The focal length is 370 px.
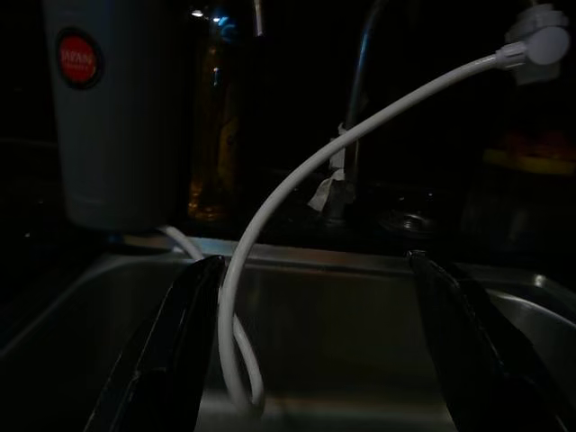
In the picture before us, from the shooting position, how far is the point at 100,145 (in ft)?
1.140

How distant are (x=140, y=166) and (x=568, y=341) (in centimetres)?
47.1

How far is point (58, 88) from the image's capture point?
1.106 feet

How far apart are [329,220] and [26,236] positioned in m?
0.320

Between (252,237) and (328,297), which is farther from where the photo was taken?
(328,297)

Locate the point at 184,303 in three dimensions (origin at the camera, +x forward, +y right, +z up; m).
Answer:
(0.079, -0.022, -0.021)

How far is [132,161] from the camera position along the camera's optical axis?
0.359m

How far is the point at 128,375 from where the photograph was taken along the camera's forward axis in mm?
64

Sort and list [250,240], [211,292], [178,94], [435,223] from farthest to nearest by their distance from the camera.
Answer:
[435,223], [178,94], [250,240], [211,292]

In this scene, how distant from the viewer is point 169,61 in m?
0.350

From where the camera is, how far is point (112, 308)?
1.174ft

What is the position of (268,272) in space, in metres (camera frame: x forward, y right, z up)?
(0.401, -0.020, -0.069)

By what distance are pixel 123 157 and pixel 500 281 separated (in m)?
0.443

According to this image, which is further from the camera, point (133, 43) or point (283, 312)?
point (283, 312)

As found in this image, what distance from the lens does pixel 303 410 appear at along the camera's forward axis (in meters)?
0.429

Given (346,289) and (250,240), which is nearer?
(250,240)

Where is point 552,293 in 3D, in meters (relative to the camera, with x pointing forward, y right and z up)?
(0.416, 0.305, -0.098)

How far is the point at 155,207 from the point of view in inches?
15.28

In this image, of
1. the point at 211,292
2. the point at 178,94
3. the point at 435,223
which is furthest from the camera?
the point at 435,223

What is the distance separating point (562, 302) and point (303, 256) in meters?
0.292

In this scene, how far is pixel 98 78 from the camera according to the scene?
0.328 m

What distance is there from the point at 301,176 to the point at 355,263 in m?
0.155

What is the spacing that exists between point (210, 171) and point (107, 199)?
4.47 inches
